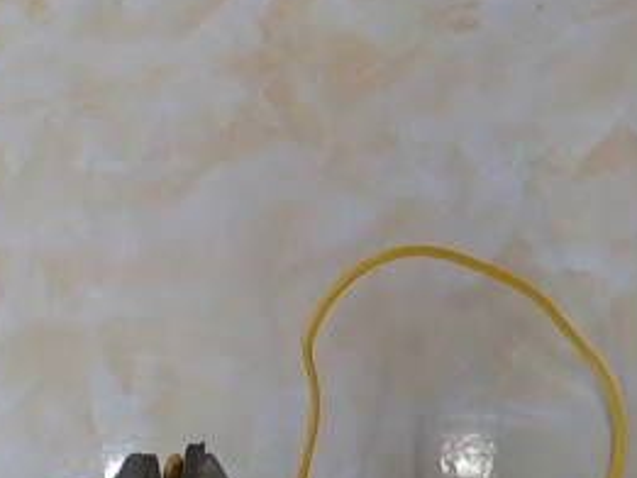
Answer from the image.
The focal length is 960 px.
Please tell me the depth of pixel (318, 337) as seen from the camera.
Options: 381 mm | 229 mm
229 mm
Please tell me the depth of pixel (284, 225) as seen from the camera.
Options: 93 mm | 239 mm | 149 mm
239 mm
Please tell me the depth of pixel (267, 342) as seen from the camera.
Options: 365 mm | 233 mm
233 mm
Please tell me the depth of pixel (474, 196) as seen from the camera.
Options: 71 mm | 127 mm | 225 mm | 398 mm
225 mm
Please tell me the depth of pixel (67, 242) as seen from the camera.
Options: 259 mm | 407 mm | 1003 mm | 639 mm
259 mm
Please tell me the depth of pixel (6, 23) as seen from the camera.
Options: 64 mm | 284 mm | 135 mm
284 mm
Depth estimate for pixel (347, 254), please.
Options: 231 mm | 451 mm | 119 mm
231 mm
how far pixel (284, 225) from pixel (474, 196)
Options: 9 mm | 26 mm | 15 mm | 46 mm
46 mm
